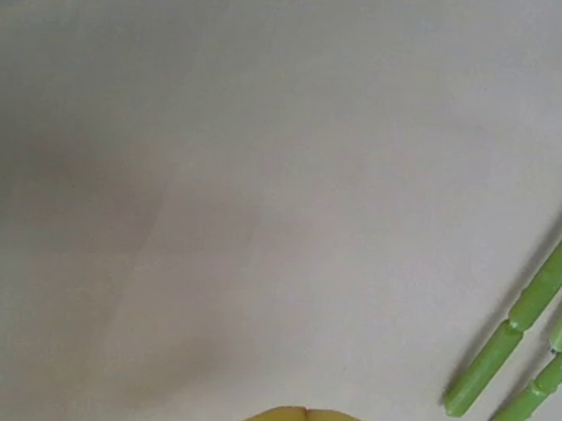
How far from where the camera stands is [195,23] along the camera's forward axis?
70 millimetres

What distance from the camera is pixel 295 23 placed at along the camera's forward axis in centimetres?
7.5

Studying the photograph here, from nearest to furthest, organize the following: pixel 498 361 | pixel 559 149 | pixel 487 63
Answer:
pixel 487 63 → pixel 559 149 → pixel 498 361

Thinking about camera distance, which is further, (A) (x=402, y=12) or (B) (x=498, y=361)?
(B) (x=498, y=361)

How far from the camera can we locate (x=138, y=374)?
0.322 ft

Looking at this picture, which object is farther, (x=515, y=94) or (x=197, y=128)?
(x=515, y=94)

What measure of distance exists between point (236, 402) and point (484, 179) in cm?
5.8

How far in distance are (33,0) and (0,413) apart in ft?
0.191

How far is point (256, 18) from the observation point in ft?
0.238

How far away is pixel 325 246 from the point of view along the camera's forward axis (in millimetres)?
101

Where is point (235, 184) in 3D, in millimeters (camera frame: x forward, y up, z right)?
(85, 3, -6)

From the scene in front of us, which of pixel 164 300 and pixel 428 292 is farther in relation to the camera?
pixel 428 292

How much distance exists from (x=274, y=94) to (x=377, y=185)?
0.087 feet

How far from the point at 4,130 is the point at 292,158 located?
36mm

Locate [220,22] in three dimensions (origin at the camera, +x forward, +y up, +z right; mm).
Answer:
(71, 21, -7)

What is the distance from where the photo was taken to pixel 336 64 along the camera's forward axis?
81 mm

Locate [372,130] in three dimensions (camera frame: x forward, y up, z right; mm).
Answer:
(91, 11, 13)

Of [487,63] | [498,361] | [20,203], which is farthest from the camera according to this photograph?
[498,361]

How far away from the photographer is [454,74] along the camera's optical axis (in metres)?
0.092

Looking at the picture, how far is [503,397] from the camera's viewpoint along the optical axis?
0.170 m

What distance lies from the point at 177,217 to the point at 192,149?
1.0 cm

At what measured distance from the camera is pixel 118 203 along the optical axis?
0.079m

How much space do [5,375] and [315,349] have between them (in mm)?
52
